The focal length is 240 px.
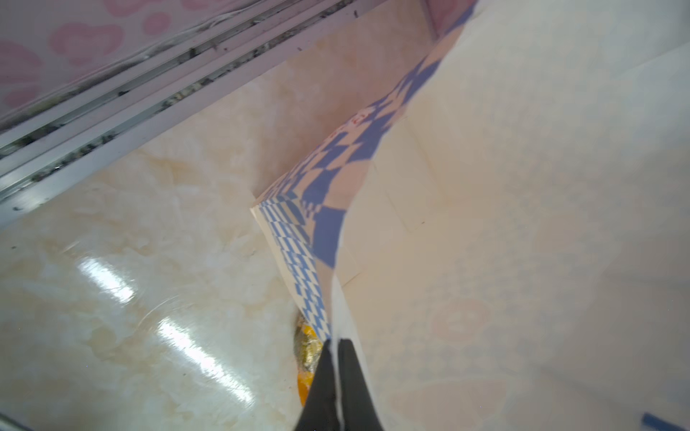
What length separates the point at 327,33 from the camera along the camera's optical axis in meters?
0.337

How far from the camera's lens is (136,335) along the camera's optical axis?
283 mm

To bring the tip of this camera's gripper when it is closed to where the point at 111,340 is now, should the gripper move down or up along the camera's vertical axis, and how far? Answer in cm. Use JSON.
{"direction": "down", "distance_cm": 8.3}

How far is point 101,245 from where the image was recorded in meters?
0.258

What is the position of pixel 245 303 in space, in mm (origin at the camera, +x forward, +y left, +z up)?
(332, 127, -114)

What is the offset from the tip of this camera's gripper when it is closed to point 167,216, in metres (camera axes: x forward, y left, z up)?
(0.186, 0.197, 0.050)

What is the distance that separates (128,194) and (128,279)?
9.0 centimetres

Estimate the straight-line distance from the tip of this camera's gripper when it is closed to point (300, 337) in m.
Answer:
0.300

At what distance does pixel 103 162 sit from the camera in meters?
0.255

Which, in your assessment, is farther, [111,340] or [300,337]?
[300,337]

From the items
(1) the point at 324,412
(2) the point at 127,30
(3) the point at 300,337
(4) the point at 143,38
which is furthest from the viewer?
(3) the point at 300,337

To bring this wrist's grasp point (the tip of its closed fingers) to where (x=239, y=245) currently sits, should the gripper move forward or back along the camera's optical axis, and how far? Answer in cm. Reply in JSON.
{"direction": "forward", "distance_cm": 22.5}

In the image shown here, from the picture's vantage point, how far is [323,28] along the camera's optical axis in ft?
1.098

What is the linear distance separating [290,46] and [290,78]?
4.0 centimetres

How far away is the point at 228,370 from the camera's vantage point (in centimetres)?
33.5

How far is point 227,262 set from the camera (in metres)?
0.315

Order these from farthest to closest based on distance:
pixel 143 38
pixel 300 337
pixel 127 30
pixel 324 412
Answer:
pixel 300 337 > pixel 143 38 > pixel 127 30 > pixel 324 412

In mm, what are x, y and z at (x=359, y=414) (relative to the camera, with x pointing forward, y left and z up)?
(60, -5, -47)

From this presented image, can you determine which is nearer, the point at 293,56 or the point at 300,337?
the point at 293,56

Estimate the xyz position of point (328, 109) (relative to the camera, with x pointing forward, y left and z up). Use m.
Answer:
(0.348, 0.013, 0.143)

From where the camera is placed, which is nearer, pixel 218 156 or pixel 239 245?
pixel 218 156

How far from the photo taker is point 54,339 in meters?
0.253

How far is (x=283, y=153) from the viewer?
328 mm

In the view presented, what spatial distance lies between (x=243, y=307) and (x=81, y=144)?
0.250 meters

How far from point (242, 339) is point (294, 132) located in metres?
0.279

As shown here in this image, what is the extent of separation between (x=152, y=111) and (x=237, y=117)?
0.298 ft

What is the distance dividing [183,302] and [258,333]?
0.352 ft
